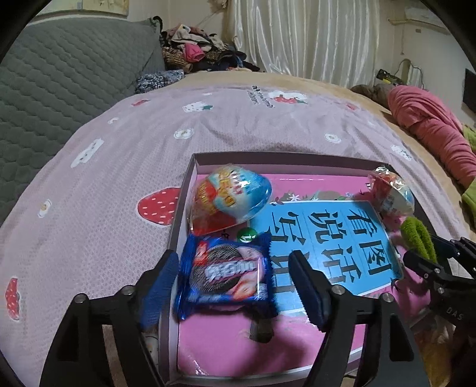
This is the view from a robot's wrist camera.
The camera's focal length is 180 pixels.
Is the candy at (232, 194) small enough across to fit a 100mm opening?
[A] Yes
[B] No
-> A
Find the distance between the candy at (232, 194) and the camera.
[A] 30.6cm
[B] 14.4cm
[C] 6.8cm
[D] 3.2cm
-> B
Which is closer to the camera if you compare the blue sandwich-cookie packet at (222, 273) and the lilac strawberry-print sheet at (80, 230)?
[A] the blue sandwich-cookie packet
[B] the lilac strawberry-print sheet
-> A
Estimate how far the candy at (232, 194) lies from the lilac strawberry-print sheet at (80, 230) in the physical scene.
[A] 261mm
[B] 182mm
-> B
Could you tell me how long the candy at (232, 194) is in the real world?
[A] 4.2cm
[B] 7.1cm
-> B
